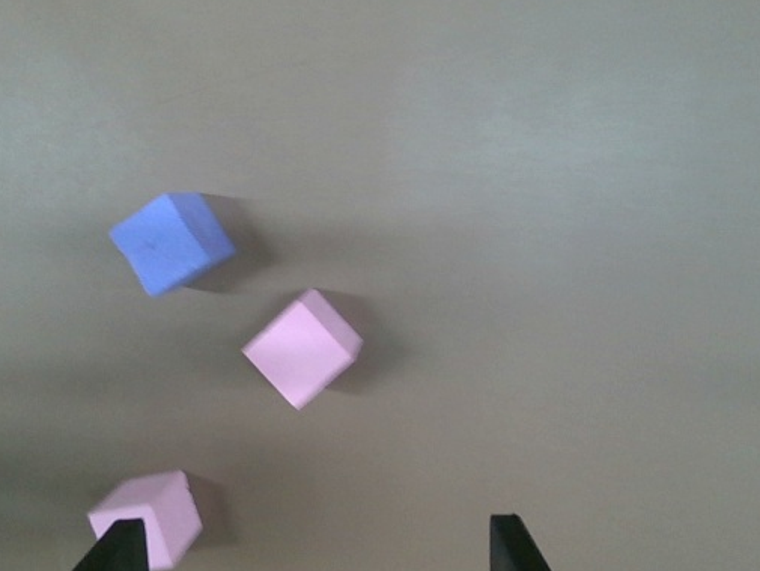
need width of the light blue block at (172, 240)
In centimetres, please.
Answer:
roughly 7.4 cm
Measure the pink block at (310, 345) to the light blue block at (172, 240), straight line. In centimetres, please.
Answer:
roughly 12.7 cm
From this vantage point, how far off is the pink block at (310, 345)? In centimetres, please.
Answer:
roughly 43.3 cm
